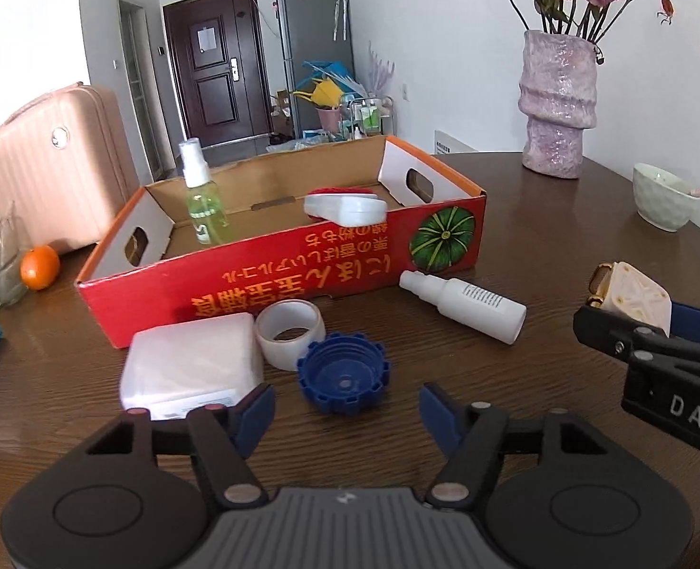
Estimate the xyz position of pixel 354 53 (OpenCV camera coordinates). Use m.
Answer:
(0.040, -1.848, 2.420)

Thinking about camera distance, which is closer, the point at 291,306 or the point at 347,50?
the point at 291,306

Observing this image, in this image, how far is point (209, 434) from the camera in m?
0.079

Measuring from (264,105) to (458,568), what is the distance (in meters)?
4.800

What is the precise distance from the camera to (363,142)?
43.7cm

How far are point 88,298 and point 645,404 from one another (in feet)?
1.065

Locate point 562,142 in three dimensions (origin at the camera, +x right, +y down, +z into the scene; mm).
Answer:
(336, -230, 459)

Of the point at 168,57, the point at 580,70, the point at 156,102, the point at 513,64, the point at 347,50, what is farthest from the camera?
the point at 168,57

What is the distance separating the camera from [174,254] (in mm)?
370

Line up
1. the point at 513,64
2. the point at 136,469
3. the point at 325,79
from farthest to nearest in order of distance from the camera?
the point at 325,79, the point at 513,64, the point at 136,469

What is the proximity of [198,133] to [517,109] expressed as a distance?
4.312 m

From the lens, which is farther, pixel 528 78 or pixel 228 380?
pixel 528 78

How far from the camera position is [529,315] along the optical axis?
250 millimetres

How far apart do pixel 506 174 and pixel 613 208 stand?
0.178 metres

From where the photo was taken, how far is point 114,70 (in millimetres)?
2104

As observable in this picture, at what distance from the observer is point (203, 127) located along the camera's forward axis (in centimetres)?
404.8

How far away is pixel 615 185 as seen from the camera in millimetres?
480

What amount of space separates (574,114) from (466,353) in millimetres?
443

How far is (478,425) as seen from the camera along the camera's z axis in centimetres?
8.4

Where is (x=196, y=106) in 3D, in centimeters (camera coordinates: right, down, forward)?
(-195.2, -230.8, 386.8)

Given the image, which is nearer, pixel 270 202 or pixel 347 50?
pixel 270 202

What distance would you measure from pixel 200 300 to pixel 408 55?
1750 millimetres

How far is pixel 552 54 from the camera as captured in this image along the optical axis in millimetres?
379
